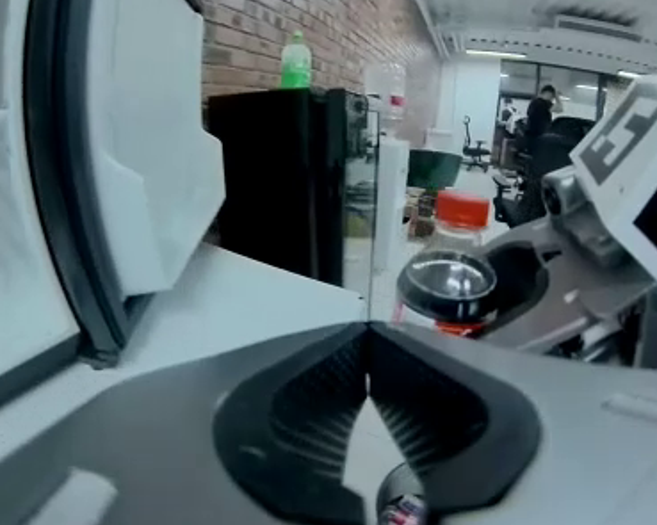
Please give distance of the cola bottle at pixel (447, 280) from the spot at (499, 41). Answer: ~624 cm
What is the depth value of the cola bottle at pixel (447, 280)? Answer: ~13 cm
I want the one farther from the camera, the spot at (499, 41) or the spot at (413, 164). Answer: the spot at (499, 41)
quick q: the spot at (305, 137) farther from cam than the spot at (536, 155)? Answer: no
How far from the camera would you say the spot at (380, 43) is? Answer: ~154 cm
